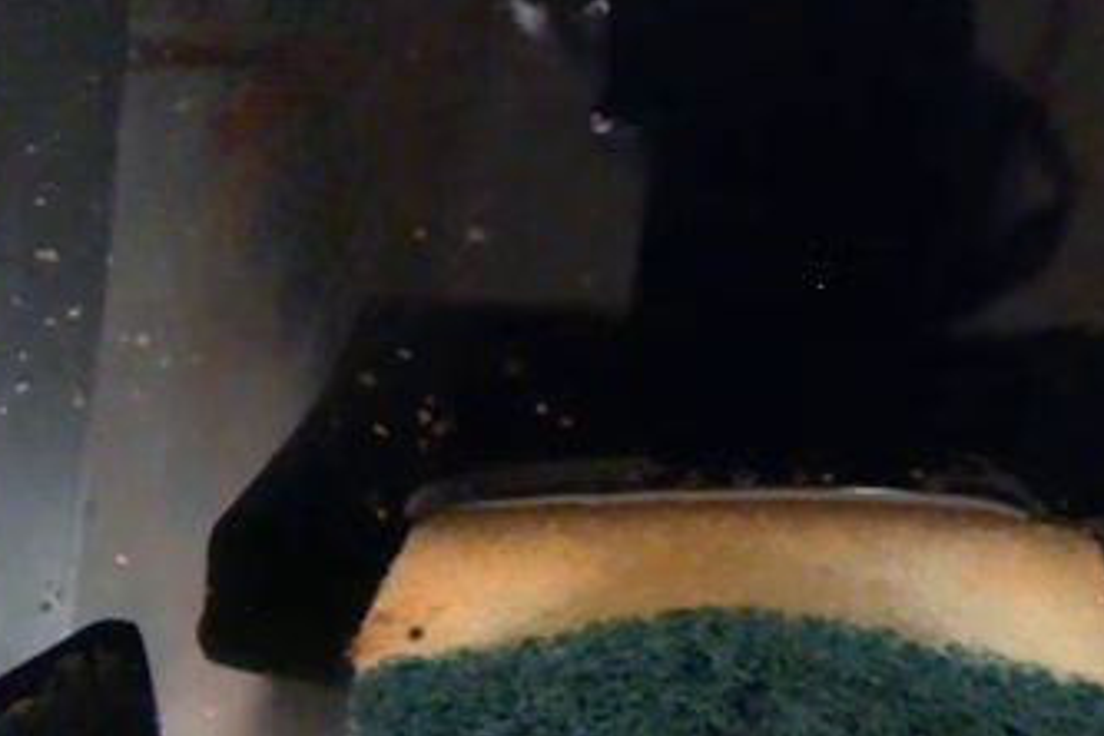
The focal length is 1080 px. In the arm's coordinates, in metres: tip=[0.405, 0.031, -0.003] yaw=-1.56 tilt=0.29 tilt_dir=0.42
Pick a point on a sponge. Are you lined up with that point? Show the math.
Sponge: pixel (740, 721)
Where the gripper would land: (586, 685)
Offset right in the picture: about 0.013 m
Offset up in the picture: about 0.005 m (measured in the arm's xy plane; from this camera angle, the point appears below the landing spot)
Picture right, in the arm's axes = (cos(yaw), sin(yaw)) = (cos(-1.56), sin(-1.56)) = (0.011, -1.000)
Picture up, in the arm's axes = (-sin(yaw), cos(yaw)) = (1.000, 0.011)
Move = offset right * picture right + offset up * picture up = 0.013 * (0.011, -1.000) + 0.005 * (1.000, 0.011) = (0.005, -0.013) m
Target = tip + move = (0.405, 0.031) + (0.005, -0.013) = (0.410, 0.018) m
Length of the move = sqrt(0.005^2 + (-0.013)^2) = 0.014 m
Lined up (within 0.02 m)? 0.014 < 0.02, so yes
